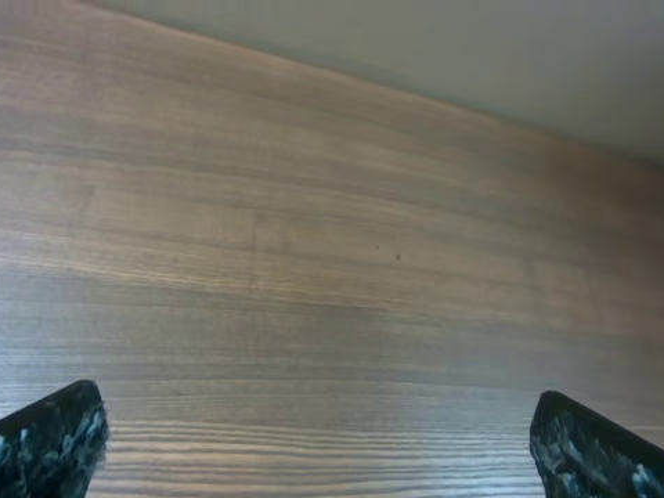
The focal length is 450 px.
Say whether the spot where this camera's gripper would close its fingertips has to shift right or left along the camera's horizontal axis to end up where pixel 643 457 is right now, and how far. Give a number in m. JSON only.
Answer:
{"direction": "right", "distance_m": 0.049}

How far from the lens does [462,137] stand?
705mm

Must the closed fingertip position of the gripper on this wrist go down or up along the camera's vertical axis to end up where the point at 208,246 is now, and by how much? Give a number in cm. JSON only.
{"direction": "up", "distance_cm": 3.6}

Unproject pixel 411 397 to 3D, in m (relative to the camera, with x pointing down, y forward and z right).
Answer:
(0.147, 0.445, 0.078)

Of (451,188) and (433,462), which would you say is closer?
(433,462)

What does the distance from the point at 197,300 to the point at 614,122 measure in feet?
2.679

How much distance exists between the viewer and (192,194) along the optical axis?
472 mm

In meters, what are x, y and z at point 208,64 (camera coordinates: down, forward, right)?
(-0.240, 0.579, -0.161)

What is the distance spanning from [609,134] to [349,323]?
0.708 metres

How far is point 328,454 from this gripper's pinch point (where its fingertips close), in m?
0.327

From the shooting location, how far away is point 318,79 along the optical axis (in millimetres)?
646

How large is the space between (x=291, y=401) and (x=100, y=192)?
10.72 inches

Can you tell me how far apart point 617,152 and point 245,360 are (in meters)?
0.837

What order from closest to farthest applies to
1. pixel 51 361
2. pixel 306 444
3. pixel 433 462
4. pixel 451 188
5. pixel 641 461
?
pixel 641 461 → pixel 51 361 → pixel 306 444 → pixel 433 462 → pixel 451 188

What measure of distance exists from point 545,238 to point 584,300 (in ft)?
0.329

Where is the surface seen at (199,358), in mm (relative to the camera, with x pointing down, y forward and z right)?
(96, 389, -116)

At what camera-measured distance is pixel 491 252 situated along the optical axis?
595 millimetres

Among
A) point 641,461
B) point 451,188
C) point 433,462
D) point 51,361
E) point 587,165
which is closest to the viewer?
point 641,461

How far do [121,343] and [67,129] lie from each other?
24.0 centimetres

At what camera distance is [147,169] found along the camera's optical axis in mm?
466

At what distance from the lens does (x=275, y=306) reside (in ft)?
1.449

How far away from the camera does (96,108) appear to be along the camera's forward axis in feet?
1.582

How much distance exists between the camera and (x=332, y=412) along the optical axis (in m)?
0.408

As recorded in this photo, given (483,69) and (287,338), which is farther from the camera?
(483,69)

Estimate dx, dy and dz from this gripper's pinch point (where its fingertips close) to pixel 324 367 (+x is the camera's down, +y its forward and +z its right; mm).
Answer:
(79, 333, -5)

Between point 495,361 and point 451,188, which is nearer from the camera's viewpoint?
point 495,361

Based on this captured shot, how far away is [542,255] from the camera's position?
63.2cm
